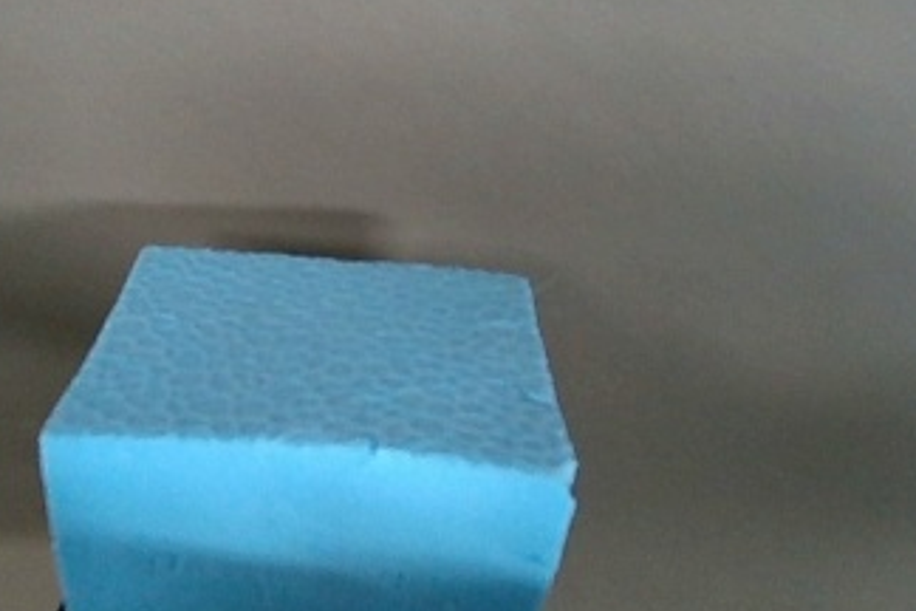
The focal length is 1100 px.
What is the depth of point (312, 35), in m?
0.184
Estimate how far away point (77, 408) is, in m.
0.114
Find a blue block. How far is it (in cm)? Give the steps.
Pixel: (312, 462)
Endpoints: (57, 549), (552, 576)
Span in pixels = √((552 − 57)² + (576 − 549)²) = 496 px
Actual span ≈ 5.2 cm
Depth = focal length × actual span / span in pixels = 1100 × 5.2 / 496 = 11.5 cm
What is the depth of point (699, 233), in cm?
20.7
